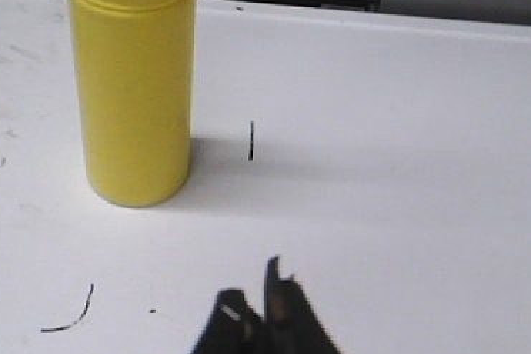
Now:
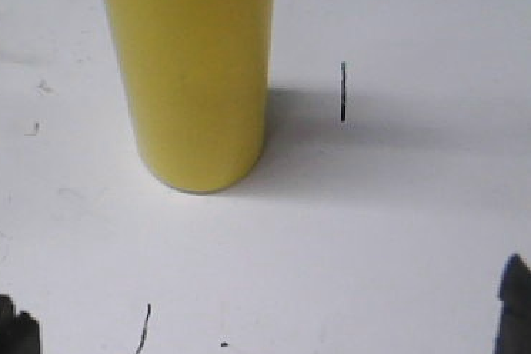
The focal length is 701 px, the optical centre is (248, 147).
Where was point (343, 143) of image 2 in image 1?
[250, 175]
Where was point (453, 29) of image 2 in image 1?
[333, 101]
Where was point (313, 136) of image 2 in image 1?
[226, 170]
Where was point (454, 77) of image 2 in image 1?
[334, 133]
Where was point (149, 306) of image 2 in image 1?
[92, 285]
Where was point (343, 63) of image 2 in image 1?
[251, 121]
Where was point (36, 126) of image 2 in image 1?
[3, 160]
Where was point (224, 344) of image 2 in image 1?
[153, 311]
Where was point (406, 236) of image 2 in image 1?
[296, 238]
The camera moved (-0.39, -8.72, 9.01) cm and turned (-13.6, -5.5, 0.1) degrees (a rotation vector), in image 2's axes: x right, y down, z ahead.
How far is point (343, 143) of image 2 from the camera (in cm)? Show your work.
Same point in image 1: (250, 175)
Lens distortion: small
Without the rotation = (250, 175) rotated by (13.6, 5.5, -0.1) degrees = (318, 6)
Disparity in y = 6 - 143 = -137 px
Pixels from centre = 6 - 147 = -141 px
Depth = (focal length * move down - pixels from centre * move ahead) / disparity = (701 * (-8.72) - (-141) * 9.01) / (-137) = (-6112.72 - (-1270.41)) / (-137) = -4842.31 / (-137) = 35.3 cm
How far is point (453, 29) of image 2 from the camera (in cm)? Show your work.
Same point in image 1: (333, 101)
Lens distortion: small
Without the rotation = (333, 101) rotated by (13.6, 5.5, -0.1) degrees = (408, -75)
Disparity in y = -75 - 29 = -104 px
Pixels from centre = -75 - 147 = -222 px
Depth = (focal length * move down - pixels from centre * move ahead) / disparity = (701 * (-8.72) - (-222) * 9.01) / (-104) = (-6112.72 - (-2000.22)) / (-104) = -4112.5 / (-104) = 39.5 cm
